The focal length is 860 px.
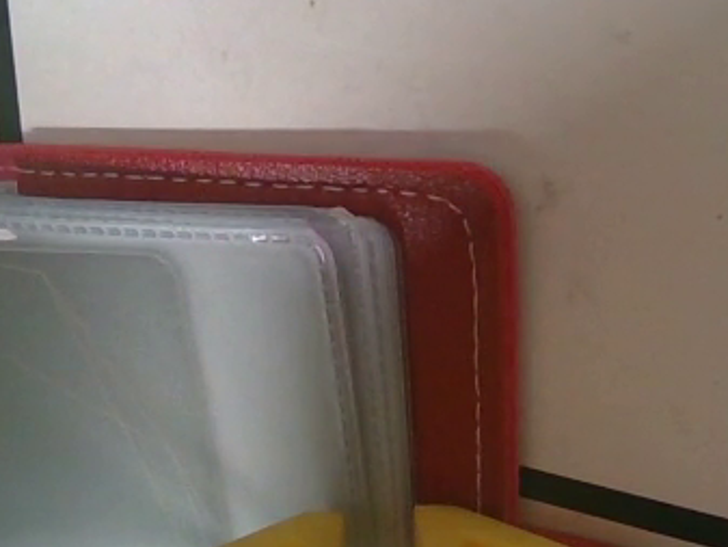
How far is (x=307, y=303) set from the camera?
84 mm

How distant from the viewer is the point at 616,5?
0.235 ft

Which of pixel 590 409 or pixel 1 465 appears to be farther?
pixel 1 465

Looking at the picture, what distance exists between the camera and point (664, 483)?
0.285 ft

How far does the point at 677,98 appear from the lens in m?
0.073

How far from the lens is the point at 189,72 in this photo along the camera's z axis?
0.089 metres

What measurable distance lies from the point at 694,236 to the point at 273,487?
0.051 m

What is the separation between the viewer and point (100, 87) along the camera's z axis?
94 millimetres

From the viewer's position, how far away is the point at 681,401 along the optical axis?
3.26 inches

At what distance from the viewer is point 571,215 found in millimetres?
80

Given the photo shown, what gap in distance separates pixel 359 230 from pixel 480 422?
0.079 feet

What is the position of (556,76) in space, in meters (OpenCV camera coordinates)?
(0.017, -0.018, 0.076)

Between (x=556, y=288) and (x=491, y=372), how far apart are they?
0.035 feet

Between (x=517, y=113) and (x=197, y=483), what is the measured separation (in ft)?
0.182

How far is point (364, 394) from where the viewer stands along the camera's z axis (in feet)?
0.287

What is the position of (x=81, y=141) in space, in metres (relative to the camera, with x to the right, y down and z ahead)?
(-0.033, -0.015, 0.098)

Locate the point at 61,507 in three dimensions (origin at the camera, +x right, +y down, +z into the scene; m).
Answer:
(-0.039, 0.030, 0.110)

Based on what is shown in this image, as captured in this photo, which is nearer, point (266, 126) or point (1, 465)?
point (266, 126)
